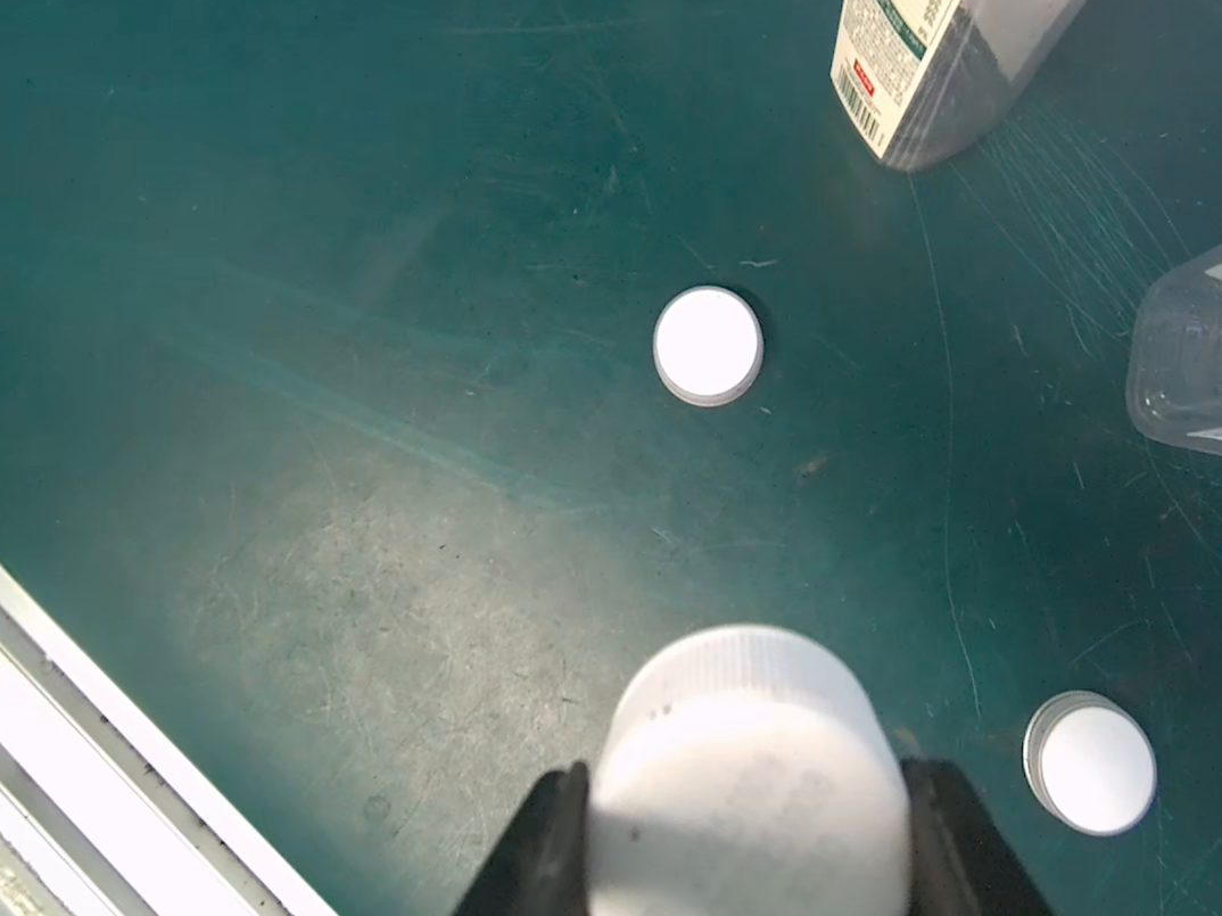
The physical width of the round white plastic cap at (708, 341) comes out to 40 millimetres.
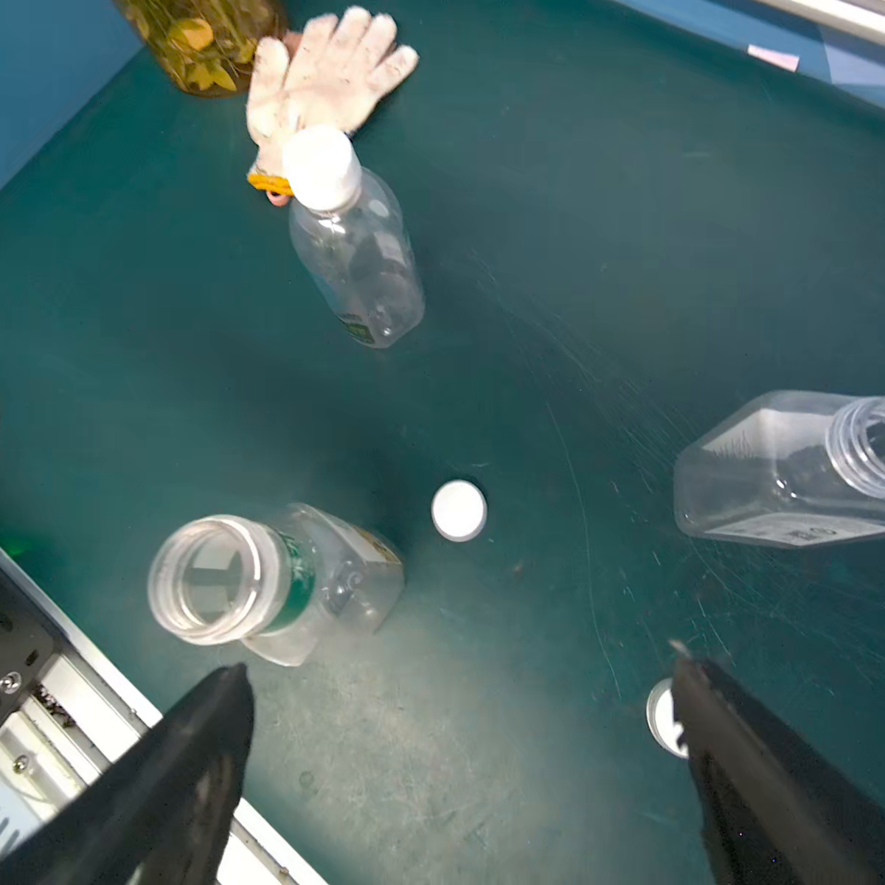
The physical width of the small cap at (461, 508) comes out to 40 millimetres.
